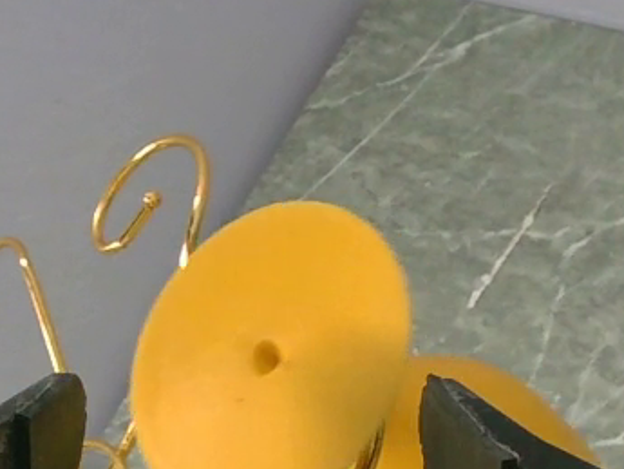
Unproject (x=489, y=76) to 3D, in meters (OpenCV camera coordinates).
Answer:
(0.138, -0.122, 0.630)

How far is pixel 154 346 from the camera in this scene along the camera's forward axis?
0.191m

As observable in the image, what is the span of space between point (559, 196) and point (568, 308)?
0.083 metres

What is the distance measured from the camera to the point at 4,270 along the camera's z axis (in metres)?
0.662

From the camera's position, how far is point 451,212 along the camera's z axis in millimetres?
598

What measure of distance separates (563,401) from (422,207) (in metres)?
0.194

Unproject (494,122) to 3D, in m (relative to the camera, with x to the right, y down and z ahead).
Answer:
(0.138, -0.084, 0.609)

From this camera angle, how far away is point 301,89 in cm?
77.4

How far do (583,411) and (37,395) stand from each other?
0.420 m

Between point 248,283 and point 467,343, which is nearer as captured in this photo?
point 248,283

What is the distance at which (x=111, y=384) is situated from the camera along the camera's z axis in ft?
2.502

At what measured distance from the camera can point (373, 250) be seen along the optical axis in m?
0.190

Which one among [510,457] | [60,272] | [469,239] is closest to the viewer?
[510,457]

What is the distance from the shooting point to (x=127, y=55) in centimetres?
66.4

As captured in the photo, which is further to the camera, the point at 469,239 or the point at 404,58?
the point at 404,58

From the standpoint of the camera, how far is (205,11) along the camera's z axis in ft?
2.269

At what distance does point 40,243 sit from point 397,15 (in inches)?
14.82

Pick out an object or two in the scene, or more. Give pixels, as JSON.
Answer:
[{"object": "orange wine glass", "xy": [268, 359]}]
